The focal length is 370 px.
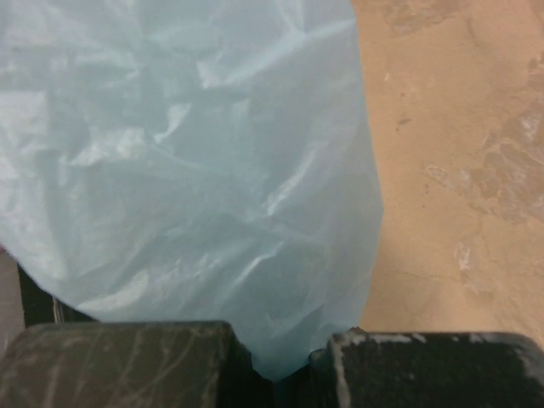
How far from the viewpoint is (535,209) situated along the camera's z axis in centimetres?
30.0

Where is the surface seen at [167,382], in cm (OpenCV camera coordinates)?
(-0.9, 1.5, 3.1)

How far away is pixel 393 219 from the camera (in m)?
0.337

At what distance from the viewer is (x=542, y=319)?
280 millimetres

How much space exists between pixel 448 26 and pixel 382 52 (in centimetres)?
6.7

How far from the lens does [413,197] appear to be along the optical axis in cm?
33.6

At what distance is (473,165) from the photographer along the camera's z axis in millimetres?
324

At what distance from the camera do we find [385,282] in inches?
12.87

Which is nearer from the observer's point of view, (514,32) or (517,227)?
(517,227)

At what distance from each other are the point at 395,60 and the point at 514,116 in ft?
0.412

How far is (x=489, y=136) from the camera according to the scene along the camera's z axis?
0.326 metres

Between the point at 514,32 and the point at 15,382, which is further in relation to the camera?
the point at 514,32

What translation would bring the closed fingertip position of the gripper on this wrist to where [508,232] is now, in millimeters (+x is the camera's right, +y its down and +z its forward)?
(197, -4, 155)

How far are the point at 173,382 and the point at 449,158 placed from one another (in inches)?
13.86

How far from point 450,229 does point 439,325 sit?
3.29 inches

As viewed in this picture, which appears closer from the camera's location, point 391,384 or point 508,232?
point 391,384

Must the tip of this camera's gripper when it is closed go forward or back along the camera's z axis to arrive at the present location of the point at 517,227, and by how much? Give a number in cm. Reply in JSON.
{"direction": "forward", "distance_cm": 15.4}

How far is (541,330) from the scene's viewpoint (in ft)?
0.915

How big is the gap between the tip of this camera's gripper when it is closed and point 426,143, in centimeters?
25.6

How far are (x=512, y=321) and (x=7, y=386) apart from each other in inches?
13.60

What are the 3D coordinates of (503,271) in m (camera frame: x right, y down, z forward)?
(0.194, 0.057, 0.297)

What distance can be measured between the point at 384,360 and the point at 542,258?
1.104ft

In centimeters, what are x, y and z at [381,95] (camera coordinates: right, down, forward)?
(11.1, -11.0, 36.9)

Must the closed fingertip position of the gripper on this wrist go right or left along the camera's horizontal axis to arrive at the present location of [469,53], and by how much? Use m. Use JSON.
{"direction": "right", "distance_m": 0.187}

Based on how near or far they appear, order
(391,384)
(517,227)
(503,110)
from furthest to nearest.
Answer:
1. (503,110)
2. (517,227)
3. (391,384)

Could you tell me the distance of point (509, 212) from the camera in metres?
0.306

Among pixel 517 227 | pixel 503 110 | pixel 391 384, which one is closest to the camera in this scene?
pixel 391 384
